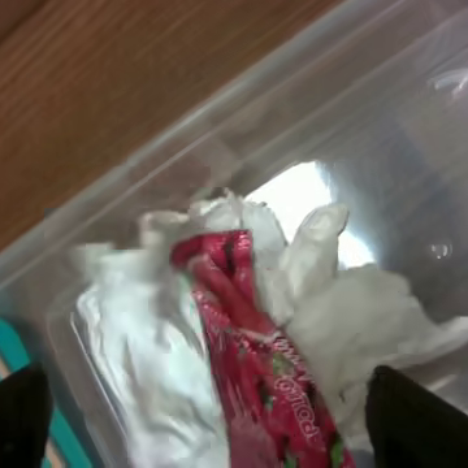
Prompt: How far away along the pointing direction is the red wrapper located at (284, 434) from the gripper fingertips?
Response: 0.060 m.

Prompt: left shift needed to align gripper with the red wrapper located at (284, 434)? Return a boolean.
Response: False

